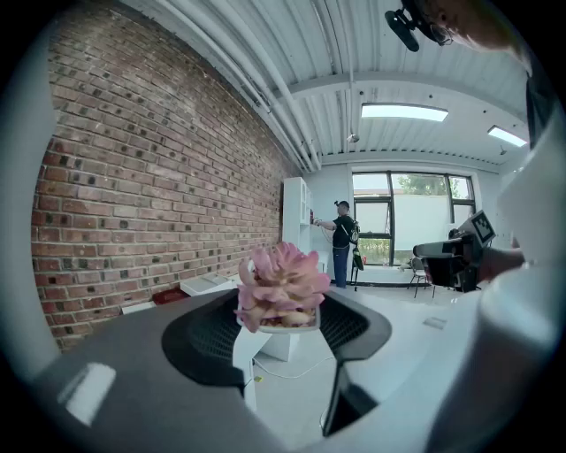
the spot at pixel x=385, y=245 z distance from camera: 102.0 in
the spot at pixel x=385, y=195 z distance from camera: 103.8 in
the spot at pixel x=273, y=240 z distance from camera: 70.2 in
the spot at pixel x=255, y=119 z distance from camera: 50.8 in
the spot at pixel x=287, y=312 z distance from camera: 3.4 in
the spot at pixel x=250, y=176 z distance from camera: 50.6 in
